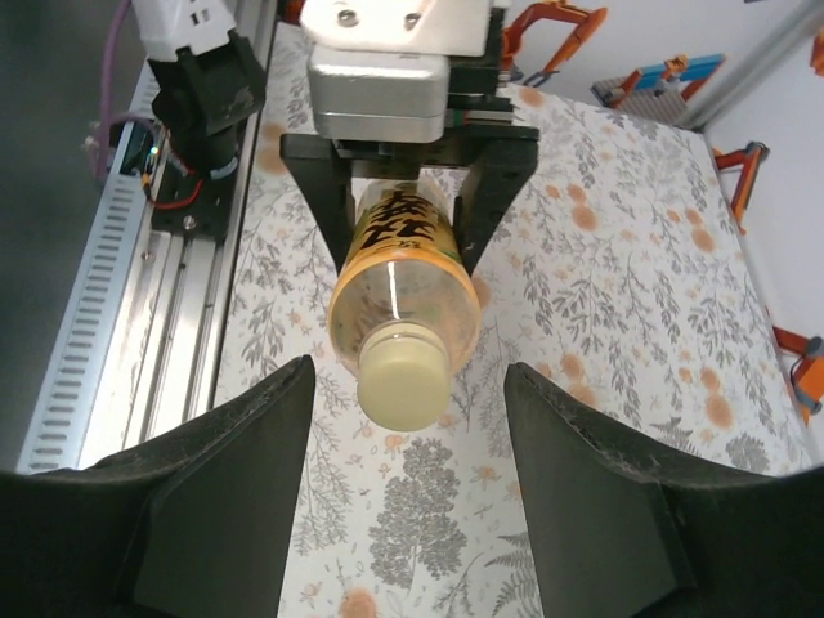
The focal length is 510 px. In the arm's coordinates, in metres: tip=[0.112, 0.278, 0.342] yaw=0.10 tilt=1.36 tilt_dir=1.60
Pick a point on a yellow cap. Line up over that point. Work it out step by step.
Yellow cap: pixel (404, 380)
Going straight down, the gripper lands at: (402, 379)
Offset right in the image ≈ 0.002 m
Offset up in the image ≈ 0.000 m
Image right, in the arm's axes = (cos(yaw), sin(yaw)) = (cos(0.10), sin(0.10)) = (0.995, 0.100)
Image up, in the arm's axes = (-sin(yaw), cos(yaw)) = (-0.100, 0.995)
Move = offset right × image right + offset up × image up = 0.002 × (0.995, 0.100) + 0.000 × (-0.100, 0.995) = (0.002, 0.000) m
Target = tip + move = (0.112, 0.278) + (0.002, 0.000) = (0.114, 0.278) m
Distance to move = √(0.002² + 0.000²) = 0.002 m
Lined up before moving (within 0.02 m)? 0.002 < 0.02, so yes
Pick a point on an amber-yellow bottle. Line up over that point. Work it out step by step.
Amber-yellow bottle: pixel (404, 309)
Going straight down, the gripper lands at: (402, 379)
Offset right in the image ≈ 0.006 m
Offset up in the image ≈ 0.034 m
Image right, in the arm's axes = (cos(yaw), sin(yaw)) = (cos(0.10), sin(0.10)) = (0.995, 0.100)
Image up, in the arm's axes = (-sin(yaw), cos(yaw)) = (-0.100, 0.995)
Move = offset right × image right + offset up × image up = 0.006 × (0.995, 0.100) + 0.034 × (-0.100, 0.995) = (0.003, 0.034) m
Target = tip + move = (0.112, 0.278) + (0.003, 0.034) = (0.115, 0.312) m
Distance to move = √(0.003² + 0.034²) = 0.034 m
Lined up before moving (within 0.02 m)? 0.034 ≥ 0.02, so no
